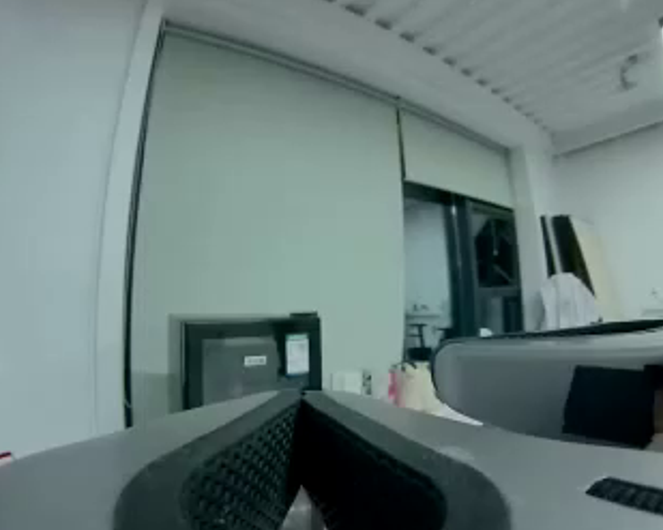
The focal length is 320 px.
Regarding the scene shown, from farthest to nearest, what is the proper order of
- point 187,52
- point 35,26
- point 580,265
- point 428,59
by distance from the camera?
point 580,265
point 428,59
point 187,52
point 35,26

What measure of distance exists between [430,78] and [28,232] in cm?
282.2

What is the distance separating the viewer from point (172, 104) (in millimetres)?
1446

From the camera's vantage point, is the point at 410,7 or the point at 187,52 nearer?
the point at 187,52

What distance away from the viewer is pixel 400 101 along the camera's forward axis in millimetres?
2427

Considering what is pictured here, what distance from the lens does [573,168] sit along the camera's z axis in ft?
11.725

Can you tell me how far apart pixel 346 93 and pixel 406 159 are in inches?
27.05

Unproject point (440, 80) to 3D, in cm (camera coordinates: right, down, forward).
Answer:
(95.4, -152.2, 243.0)

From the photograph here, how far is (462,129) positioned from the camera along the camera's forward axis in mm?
2931

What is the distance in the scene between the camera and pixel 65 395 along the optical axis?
97.0 centimetres

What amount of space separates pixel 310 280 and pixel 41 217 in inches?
53.71

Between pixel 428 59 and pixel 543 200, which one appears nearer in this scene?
pixel 428 59

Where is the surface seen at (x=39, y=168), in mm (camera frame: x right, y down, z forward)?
(-1164, -371, 956)

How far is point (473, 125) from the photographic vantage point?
291.4 cm

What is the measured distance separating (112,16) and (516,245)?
3.975 m

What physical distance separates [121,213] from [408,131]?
85.94 inches

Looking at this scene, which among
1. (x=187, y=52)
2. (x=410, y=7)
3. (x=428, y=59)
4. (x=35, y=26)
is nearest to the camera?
(x=35, y=26)

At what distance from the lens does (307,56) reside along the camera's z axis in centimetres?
191.2

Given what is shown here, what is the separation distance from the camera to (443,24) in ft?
6.534

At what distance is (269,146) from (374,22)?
4.221 ft

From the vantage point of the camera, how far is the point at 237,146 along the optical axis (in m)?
1.646

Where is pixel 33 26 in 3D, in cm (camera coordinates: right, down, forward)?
(-136.9, -110.0, 89.0)

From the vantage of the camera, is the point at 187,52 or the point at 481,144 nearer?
the point at 187,52
